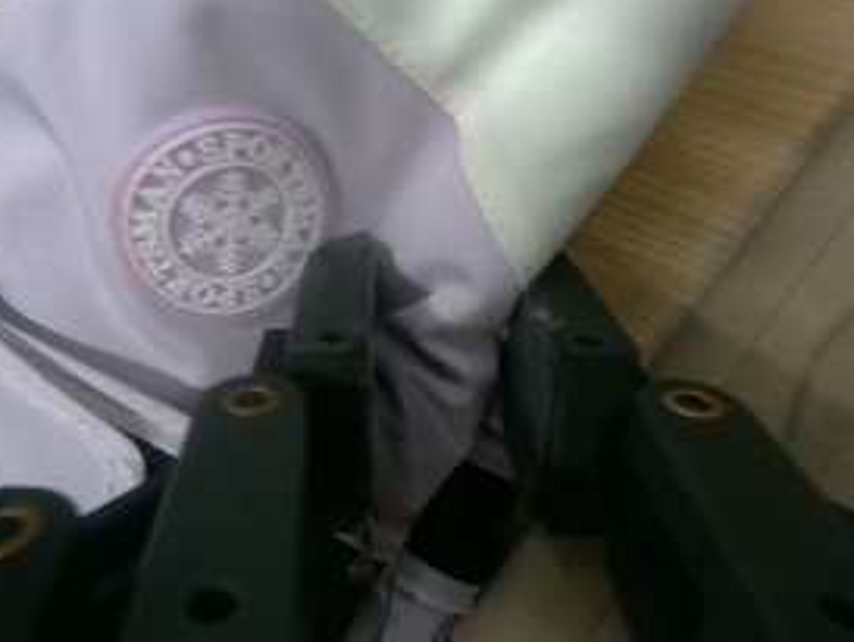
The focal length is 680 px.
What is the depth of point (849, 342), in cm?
9.9
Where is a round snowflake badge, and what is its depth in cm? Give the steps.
Position in the image: (226, 195)
Edges: (120, 217), (326, 217)
Apparent size = 326 - 120 = 206 px
Real size ≈ 2.8 cm
Depth = focal length × real size / apparent size = 680 × 2.8 / 206 = 9.2 cm
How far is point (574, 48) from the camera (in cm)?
8.4
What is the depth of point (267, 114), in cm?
8.9
